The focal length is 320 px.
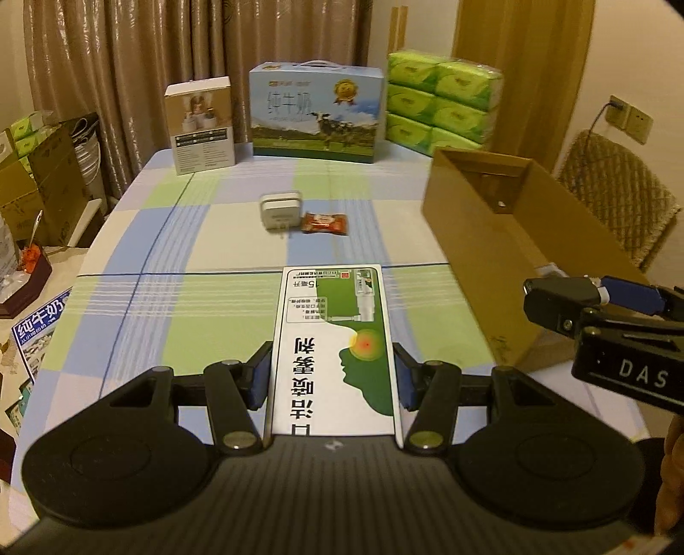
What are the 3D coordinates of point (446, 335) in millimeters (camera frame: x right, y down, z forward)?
(135, 76, 365)

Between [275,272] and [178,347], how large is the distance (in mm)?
162

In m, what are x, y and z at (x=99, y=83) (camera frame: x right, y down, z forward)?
(-1.110, -0.896, 1.003)

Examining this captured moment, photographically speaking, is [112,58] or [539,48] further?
[112,58]

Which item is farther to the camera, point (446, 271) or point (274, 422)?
point (446, 271)

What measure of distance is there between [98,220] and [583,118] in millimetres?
1936

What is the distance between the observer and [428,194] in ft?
1.666

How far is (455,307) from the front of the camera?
397 mm

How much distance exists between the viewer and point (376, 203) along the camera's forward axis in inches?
21.99

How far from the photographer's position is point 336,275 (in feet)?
0.549

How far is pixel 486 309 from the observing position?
0.355m

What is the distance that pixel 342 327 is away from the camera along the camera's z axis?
0.144 meters

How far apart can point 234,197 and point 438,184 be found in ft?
1.150

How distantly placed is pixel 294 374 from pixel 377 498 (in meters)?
0.084

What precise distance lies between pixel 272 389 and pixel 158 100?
5.390ft

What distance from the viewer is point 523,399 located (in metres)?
0.078

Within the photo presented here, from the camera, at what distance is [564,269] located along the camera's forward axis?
0.432 metres

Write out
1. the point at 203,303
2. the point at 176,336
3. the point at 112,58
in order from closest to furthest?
1. the point at 176,336
2. the point at 203,303
3. the point at 112,58

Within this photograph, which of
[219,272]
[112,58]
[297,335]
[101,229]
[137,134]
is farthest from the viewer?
[137,134]

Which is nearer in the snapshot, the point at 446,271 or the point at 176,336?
the point at 176,336

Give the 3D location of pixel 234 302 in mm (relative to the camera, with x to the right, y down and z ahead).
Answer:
(-124, 37, 383)

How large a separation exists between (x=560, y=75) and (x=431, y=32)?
42.4 centimetres

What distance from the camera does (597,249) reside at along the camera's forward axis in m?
0.355
